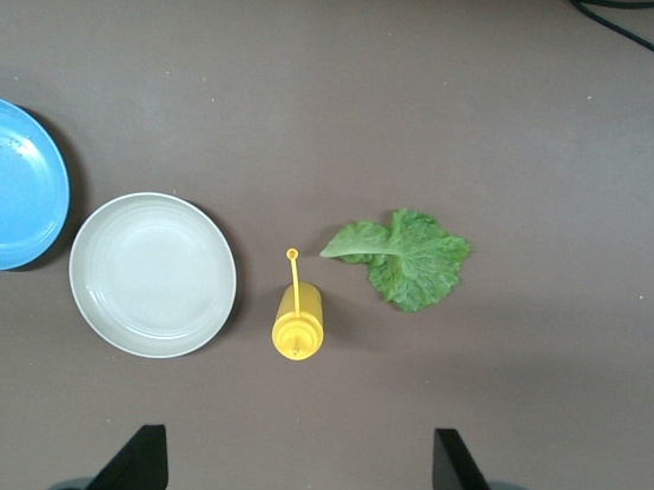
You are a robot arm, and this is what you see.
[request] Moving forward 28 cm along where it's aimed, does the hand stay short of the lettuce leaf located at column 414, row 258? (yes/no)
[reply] yes
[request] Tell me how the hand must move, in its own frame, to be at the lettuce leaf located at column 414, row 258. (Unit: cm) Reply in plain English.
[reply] The gripper should go 10.8 cm to the right, 3.3 cm up and 37.6 cm forward.
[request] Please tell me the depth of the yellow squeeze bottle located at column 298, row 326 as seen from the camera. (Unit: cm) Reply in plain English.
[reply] 41.5 cm, roughly.
